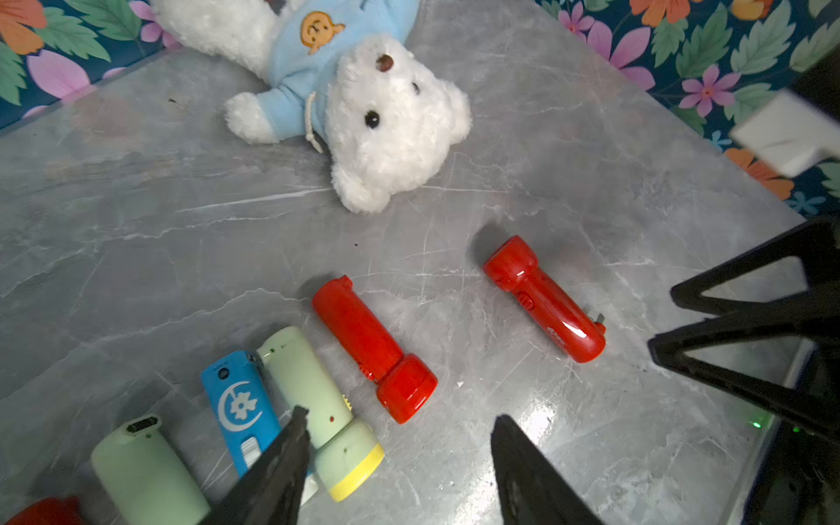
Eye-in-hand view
1. Along the approach vector, what's the offset from the TCP to the pale green flashlight located at (x=318, y=400) in m? Answer in JSON.
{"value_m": 0.09}
2. How far do I need to slide sideways to line up with the pale green flashlight located at (x=318, y=400) in m? Answer in JSON. Positive means right.
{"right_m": -0.07}
